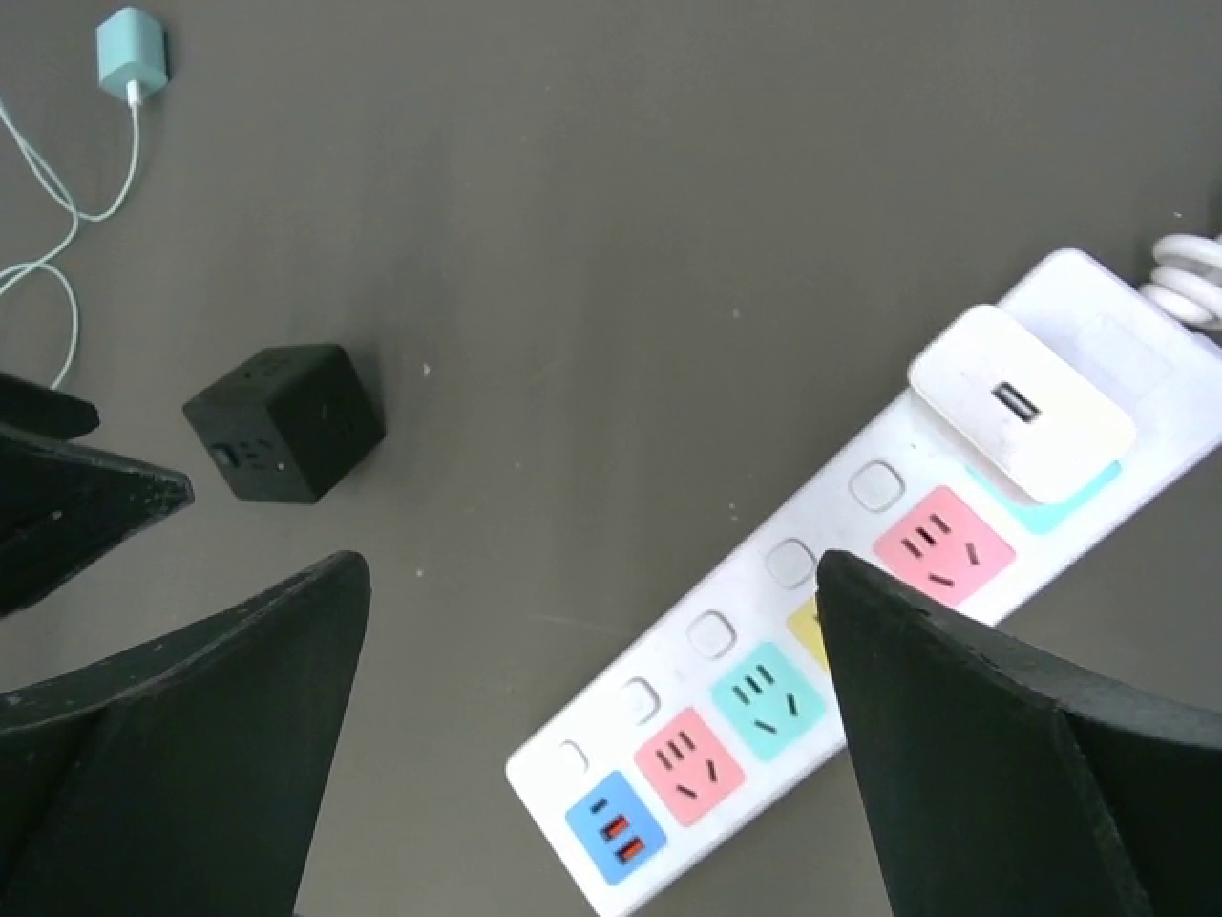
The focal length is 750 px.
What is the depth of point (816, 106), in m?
0.321
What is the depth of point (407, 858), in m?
0.376
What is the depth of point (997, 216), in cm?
28.6
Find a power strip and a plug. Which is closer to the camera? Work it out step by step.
Power strip: pixel (715, 711), depth ≈ 28.6 cm
Plug: pixel (1028, 411), depth ≈ 19.8 cm
Depths: 19.8 < 28.6
Closer: plug
